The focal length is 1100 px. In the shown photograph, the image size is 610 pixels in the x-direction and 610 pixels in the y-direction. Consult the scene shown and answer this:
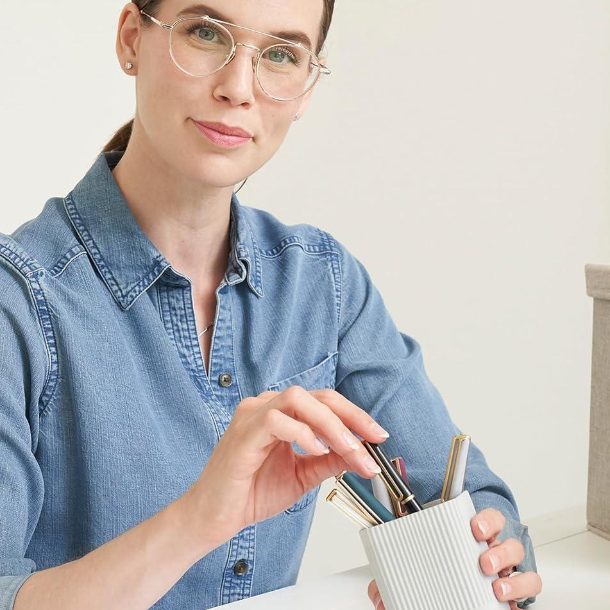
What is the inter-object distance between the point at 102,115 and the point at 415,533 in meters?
1.79

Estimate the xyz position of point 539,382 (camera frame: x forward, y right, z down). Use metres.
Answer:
(1.97, 0.43, 0.14)

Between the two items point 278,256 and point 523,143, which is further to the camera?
point 523,143

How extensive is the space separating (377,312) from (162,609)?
14.6 inches

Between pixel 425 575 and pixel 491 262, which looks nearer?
pixel 425 575

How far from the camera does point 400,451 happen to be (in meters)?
1.01

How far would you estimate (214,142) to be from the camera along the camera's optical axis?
0.93 m

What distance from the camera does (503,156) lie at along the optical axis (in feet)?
6.54

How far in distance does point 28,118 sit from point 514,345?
1.03 m

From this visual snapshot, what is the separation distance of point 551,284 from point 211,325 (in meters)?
1.07

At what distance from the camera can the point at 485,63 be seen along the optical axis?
2.00m

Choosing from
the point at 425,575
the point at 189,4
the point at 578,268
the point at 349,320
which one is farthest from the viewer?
the point at 578,268

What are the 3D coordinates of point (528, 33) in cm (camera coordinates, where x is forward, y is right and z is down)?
(192, 39, -47)

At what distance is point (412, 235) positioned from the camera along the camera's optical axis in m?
2.13

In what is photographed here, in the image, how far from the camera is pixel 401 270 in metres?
2.14

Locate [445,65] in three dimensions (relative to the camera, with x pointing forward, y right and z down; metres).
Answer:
(2.06, 0.26, -0.45)

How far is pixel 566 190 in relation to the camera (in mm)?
1903

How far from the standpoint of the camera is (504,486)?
0.97 meters

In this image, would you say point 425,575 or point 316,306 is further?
point 316,306

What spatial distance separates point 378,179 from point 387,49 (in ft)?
0.81

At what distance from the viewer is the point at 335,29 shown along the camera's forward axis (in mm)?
2189

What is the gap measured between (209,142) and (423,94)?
4.04 feet

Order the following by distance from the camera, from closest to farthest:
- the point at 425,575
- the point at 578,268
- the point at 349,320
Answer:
1. the point at 425,575
2. the point at 349,320
3. the point at 578,268
